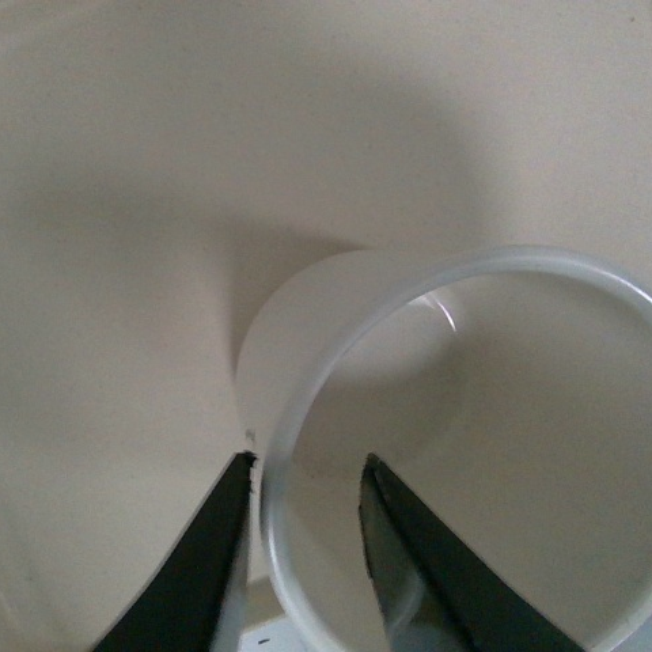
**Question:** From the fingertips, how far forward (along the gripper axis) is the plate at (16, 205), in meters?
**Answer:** Looks like 0.084 meters.

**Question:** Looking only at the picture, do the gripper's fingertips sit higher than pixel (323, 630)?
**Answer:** Yes.

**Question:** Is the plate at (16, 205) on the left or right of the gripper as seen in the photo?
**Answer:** Left, as far as I can tell.

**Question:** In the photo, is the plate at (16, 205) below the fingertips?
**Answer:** No.

